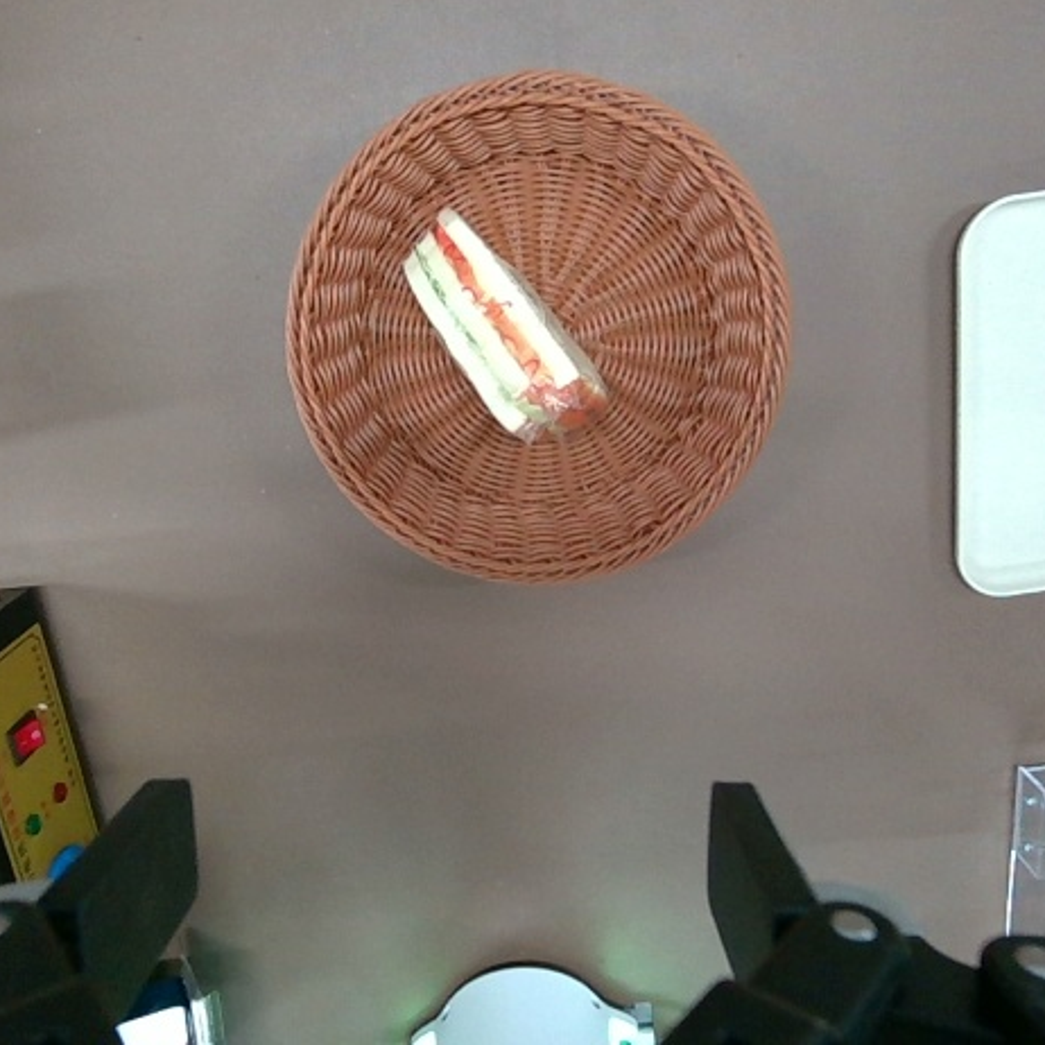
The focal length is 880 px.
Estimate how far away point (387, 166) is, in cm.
48.5
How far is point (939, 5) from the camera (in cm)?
50.7
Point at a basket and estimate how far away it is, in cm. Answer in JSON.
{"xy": [700, 252], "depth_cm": 53.0}
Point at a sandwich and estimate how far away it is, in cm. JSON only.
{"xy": [498, 320], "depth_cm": 46.5}
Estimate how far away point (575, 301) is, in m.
0.533
